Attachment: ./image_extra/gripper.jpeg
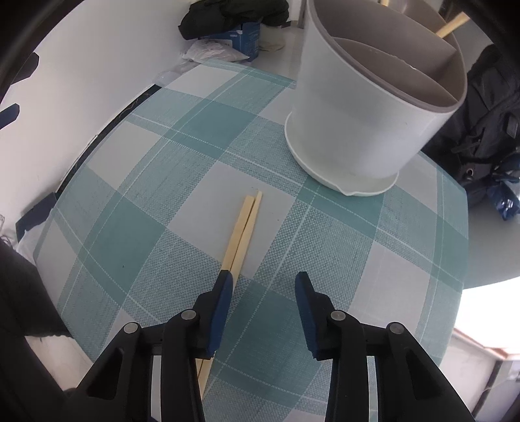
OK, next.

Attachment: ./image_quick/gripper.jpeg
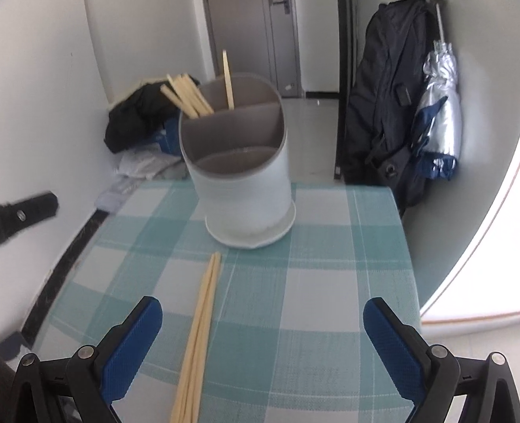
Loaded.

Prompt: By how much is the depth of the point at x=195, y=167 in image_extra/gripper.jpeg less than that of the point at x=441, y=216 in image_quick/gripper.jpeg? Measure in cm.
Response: 18.9 centimetres

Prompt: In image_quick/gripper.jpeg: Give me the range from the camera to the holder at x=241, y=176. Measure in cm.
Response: Roughly 21.6 centimetres

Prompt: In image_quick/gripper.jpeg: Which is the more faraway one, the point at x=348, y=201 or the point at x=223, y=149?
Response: The point at x=348, y=201

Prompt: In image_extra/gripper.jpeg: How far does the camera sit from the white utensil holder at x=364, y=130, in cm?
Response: Roughly 9.2 centimetres

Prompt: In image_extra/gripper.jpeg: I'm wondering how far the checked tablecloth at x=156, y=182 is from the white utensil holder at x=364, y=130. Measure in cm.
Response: Roughly 16.0 centimetres

